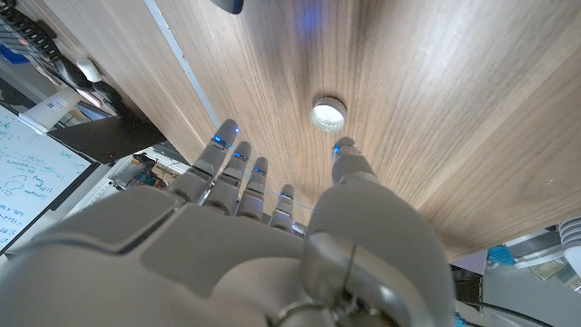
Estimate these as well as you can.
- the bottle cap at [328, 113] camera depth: 21.7 centimeters
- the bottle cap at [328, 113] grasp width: 3.9 centimeters
